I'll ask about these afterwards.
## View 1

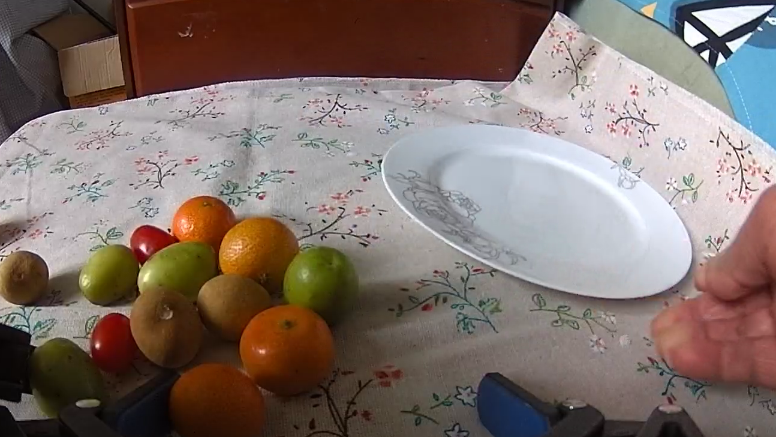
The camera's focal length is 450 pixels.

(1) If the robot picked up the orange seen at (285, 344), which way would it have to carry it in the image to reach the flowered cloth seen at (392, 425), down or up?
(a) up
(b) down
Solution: (b) down
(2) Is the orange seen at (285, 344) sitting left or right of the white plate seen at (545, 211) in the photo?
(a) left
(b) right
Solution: (a) left
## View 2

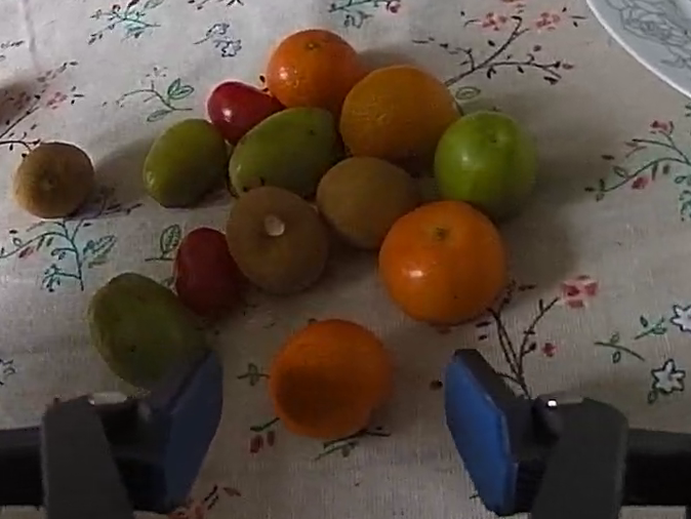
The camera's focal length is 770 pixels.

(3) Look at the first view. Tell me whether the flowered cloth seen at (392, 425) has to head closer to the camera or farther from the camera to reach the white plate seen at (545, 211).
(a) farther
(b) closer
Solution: (a) farther
